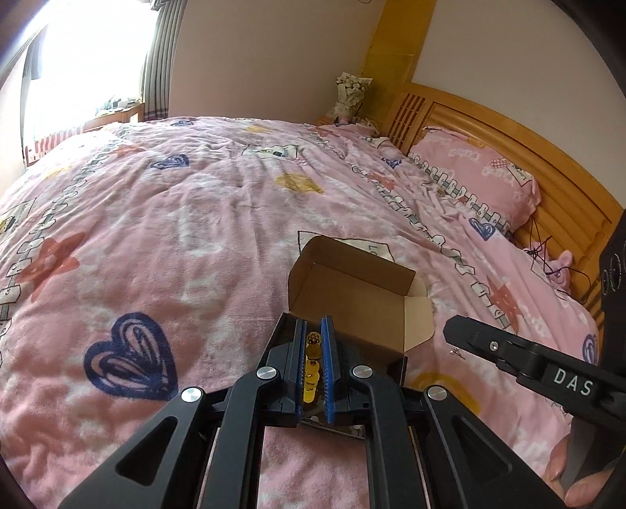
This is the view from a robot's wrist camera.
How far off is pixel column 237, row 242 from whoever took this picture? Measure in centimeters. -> Somewhere near 36.4 centimeters.
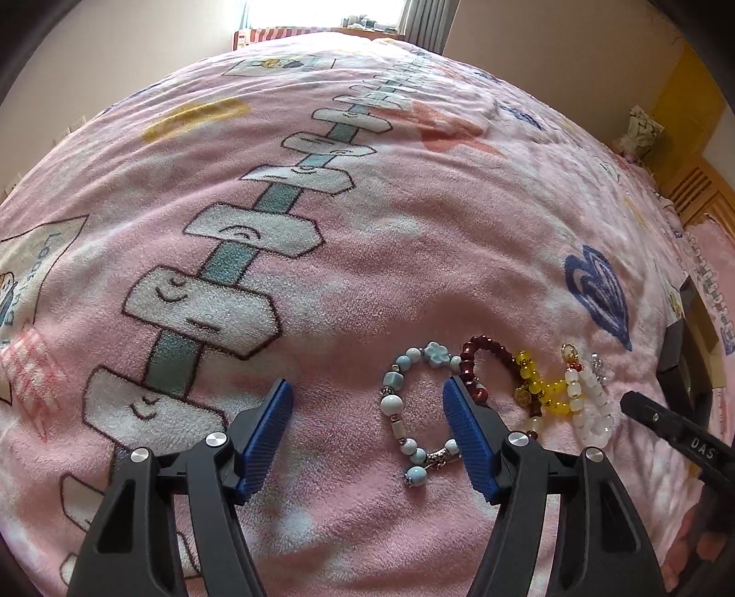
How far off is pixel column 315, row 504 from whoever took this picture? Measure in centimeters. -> Somewhere near 9.8 centimeters.
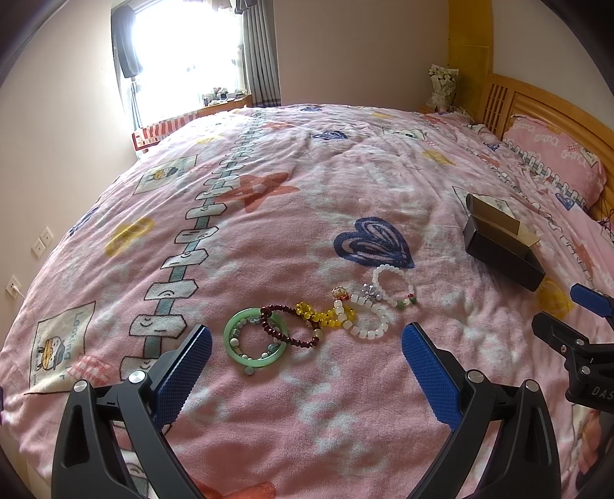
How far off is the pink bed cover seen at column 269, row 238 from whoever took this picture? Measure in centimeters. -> Somewhere near 35.5 centimeters.
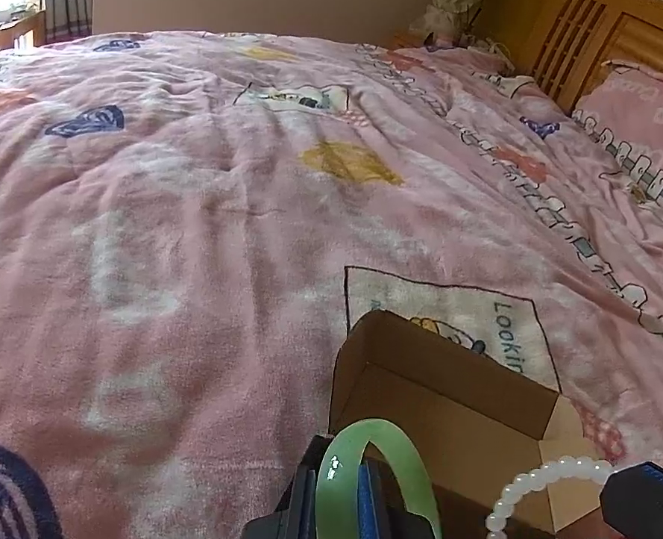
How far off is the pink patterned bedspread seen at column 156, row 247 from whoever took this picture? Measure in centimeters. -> Somewhere near 36.7 centimeters.
